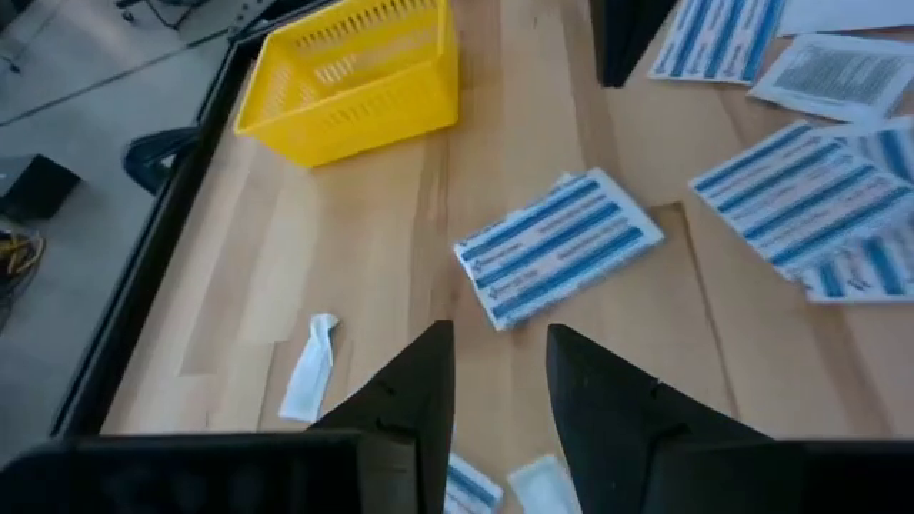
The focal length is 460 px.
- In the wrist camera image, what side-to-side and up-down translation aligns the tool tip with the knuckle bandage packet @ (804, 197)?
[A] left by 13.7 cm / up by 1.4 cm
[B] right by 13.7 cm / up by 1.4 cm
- B
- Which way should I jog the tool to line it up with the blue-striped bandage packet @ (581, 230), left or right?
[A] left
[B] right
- B
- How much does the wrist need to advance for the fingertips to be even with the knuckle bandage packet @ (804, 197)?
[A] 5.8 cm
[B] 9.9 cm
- B
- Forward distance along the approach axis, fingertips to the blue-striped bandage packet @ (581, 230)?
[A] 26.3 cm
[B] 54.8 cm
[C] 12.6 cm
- C
